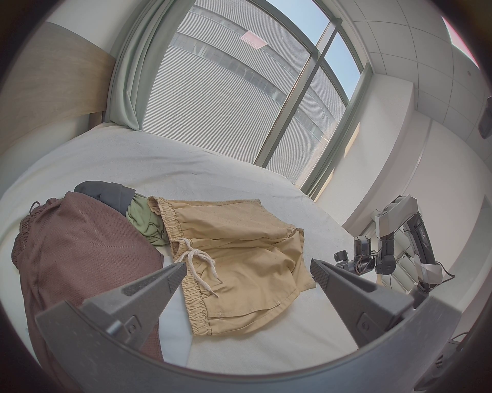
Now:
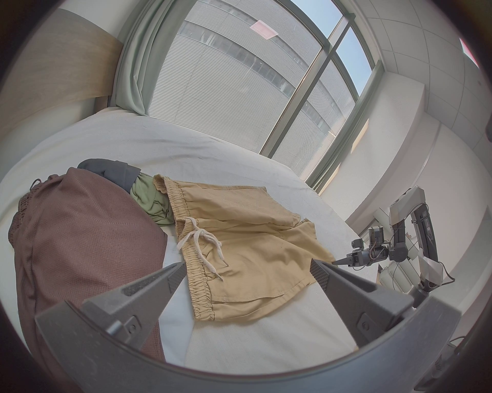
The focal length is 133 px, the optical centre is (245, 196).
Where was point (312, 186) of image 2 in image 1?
[307, 193]
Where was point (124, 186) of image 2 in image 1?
[120, 209]
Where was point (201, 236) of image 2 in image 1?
[195, 255]
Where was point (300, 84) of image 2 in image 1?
[291, 92]
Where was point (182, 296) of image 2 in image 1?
[179, 313]
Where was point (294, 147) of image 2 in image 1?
[288, 155]
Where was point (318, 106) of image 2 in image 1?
[310, 112]
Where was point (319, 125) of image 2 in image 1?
[312, 131]
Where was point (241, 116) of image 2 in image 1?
[233, 128]
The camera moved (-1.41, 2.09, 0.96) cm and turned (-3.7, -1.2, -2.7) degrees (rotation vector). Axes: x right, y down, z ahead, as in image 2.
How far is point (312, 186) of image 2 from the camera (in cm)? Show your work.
In image 1: (307, 193)
Lens distortion: small
Corrected for the turn = (307, 193) rotated by (3.7, 1.2, 2.7) degrees = (311, 187)
Disparity in x = 311 - 312 = -1 px, too small to triangulate
Depth by eye ≈ 205.9 cm
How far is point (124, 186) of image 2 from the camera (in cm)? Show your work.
In image 1: (120, 209)
Lens distortion: too large to triangulate
Depth by eye ≈ 20.3 cm
